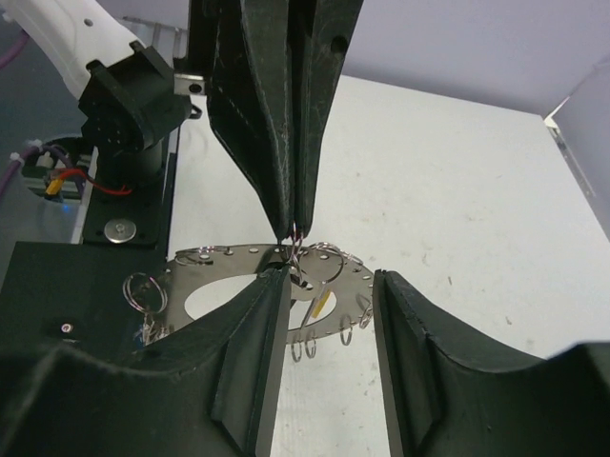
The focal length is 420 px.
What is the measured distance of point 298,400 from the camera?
1.313ft

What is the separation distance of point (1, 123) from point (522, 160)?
777 millimetres

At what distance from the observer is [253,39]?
155 millimetres

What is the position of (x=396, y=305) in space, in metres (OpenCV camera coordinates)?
(0.024, 0.020, 0.107)

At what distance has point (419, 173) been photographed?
0.628 metres

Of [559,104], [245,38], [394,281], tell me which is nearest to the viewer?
[394,281]

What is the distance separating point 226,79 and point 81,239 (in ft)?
1.037

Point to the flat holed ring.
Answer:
[234, 262]

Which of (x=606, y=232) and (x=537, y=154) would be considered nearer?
(x=606, y=232)

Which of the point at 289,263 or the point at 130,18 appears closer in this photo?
the point at 289,263

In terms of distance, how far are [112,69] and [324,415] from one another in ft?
1.201

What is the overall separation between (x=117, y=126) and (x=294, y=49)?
10.57 inches

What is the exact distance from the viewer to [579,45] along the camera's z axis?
27.92 inches

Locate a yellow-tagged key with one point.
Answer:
(322,303)

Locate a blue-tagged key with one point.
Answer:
(139,332)

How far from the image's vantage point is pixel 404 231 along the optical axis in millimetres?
556

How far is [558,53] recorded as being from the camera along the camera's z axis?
723 mm

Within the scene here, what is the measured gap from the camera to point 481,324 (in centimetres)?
50.6

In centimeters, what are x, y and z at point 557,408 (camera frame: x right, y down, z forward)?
(2.2, 1.6, 3.4)

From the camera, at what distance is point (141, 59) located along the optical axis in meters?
0.378
